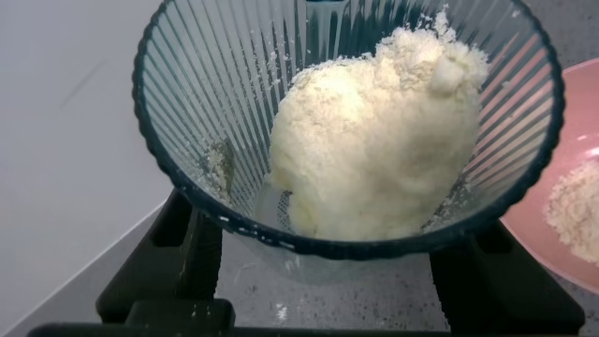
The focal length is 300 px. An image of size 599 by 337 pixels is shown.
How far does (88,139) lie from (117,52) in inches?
5.68

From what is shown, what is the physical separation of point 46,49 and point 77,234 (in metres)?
0.364

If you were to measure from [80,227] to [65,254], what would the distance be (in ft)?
0.307

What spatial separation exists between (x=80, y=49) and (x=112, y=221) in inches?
13.18

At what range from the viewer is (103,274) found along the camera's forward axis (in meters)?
0.603

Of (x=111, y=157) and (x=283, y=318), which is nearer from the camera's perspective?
(x=283, y=318)

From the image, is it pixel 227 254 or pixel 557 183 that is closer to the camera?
pixel 557 183

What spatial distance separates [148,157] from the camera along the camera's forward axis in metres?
0.482

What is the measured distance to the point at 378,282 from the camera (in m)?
0.282

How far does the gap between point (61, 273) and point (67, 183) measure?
0.291 meters

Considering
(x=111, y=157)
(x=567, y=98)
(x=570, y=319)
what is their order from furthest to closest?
(x=111, y=157) > (x=567, y=98) > (x=570, y=319)

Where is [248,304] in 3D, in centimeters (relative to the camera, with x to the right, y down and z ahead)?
(-5.4, 16.5, 36.1)

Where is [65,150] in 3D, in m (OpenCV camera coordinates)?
(-0.329, -0.025, 0.433)

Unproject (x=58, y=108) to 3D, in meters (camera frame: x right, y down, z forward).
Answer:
(-0.305, -0.077, 0.387)

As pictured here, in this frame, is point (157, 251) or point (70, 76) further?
point (70, 76)

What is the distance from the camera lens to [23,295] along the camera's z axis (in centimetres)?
65.2

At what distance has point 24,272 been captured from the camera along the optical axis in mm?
601

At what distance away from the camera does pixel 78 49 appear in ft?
1.150

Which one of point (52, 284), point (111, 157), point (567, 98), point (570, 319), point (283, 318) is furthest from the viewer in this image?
point (52, 284)

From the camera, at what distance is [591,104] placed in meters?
0.200

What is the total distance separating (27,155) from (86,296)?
33.9 cm

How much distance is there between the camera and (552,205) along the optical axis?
20.7 cm

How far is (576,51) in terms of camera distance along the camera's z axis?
0.257m
